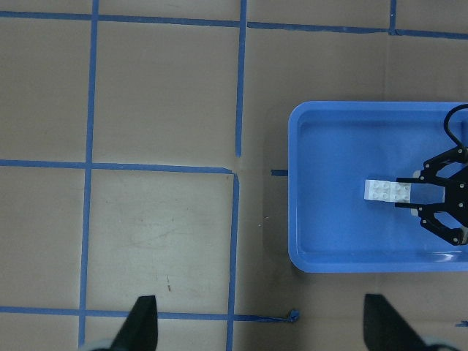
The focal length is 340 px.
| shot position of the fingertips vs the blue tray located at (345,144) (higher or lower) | lower |
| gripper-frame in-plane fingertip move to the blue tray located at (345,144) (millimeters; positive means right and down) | [+165, -65] |
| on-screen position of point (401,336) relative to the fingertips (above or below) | below |
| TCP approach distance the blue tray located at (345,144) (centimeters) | 41 |
